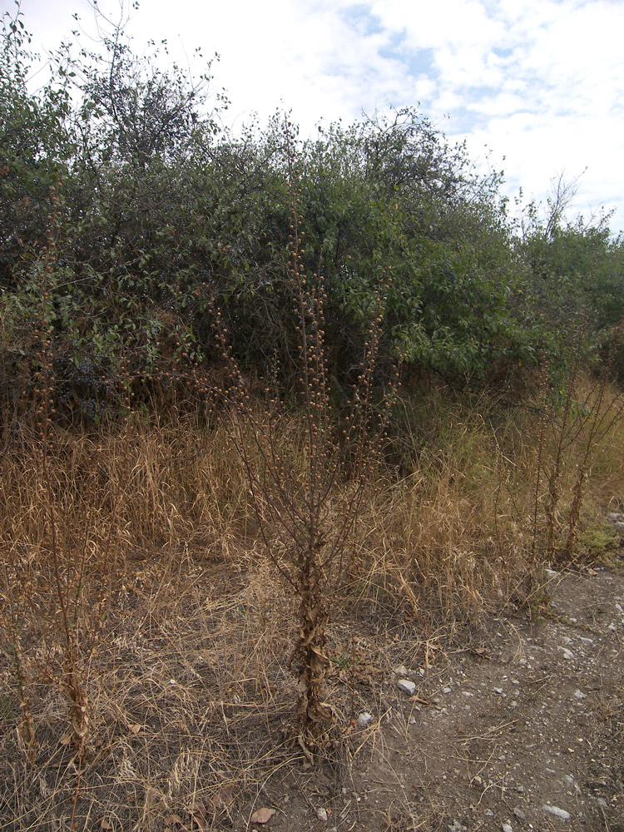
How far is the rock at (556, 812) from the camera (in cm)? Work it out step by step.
Opposite edges: (543, 805), (570, 817)
Real size ≈ 10.0 cm
Size in the image = √((570 − 543)² + (817 − 805)²) = 30 px
Focal length ≈ 580 px
Depth = focal length × real size ÷ size in the image = 580 × 10.0 ÷ 30 = 193.3 cm
